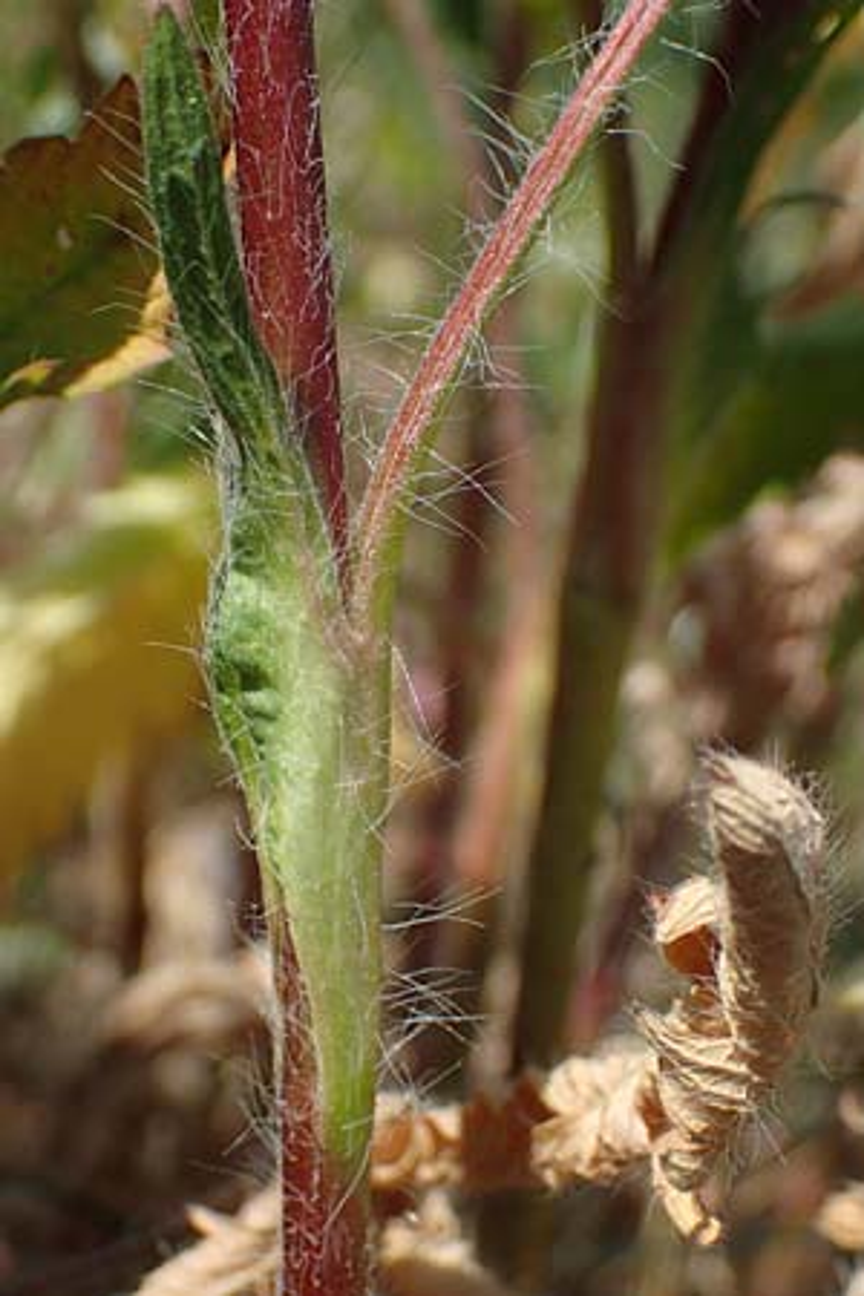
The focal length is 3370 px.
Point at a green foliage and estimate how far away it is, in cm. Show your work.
Position in the image: (203, 240)
Opposite edges: (156, 21), (249, 447)
Span in the image = √((249 - 156)² + (447 - 21)²) = 436 px
Actual span ≈ 2.4 cm
Distance from the camera = focal length · actual span / span in the image = 3370 · 2.4 / 436 = 18.6 cm
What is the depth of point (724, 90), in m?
0.254
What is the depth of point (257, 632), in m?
0.191
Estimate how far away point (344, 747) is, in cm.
19.2
